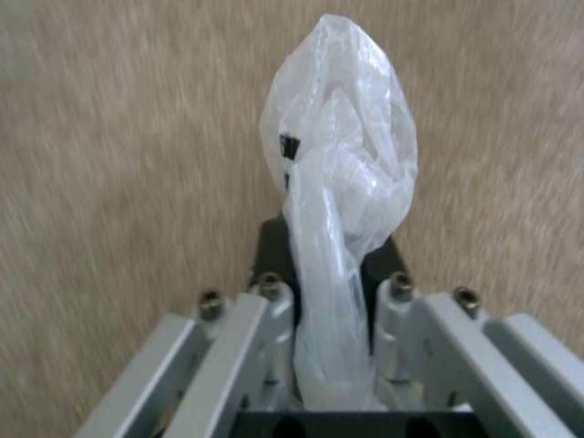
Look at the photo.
1. Depth of the spot at pixel column 142, row 275 from the viewer?
15.1 cm.
2. Depth of the spot at pixel column 21, row 71 from the viewer?
17.5 cm.
3. Depth of the spot at pixel column 404, row 319 from the viewer?
8.7 cm.
4. Depth of the spot at pixel column 81, row 235 from the viewer?
15.3 cm.
5. Depth of the spot at pixel column 219, row 154 from the viewer?
17.4 cm.
6. Depth of the spot at pixel column 146, row 112 from the viewer?
17.7 cm.
7. Checking: how far is the spot at pixel column 146, row 112 from the spot at pixel column 21, row 71?
7.5 cm.
8. i need the depth for the spot at pixel column 434, row 221
17.8 cm.
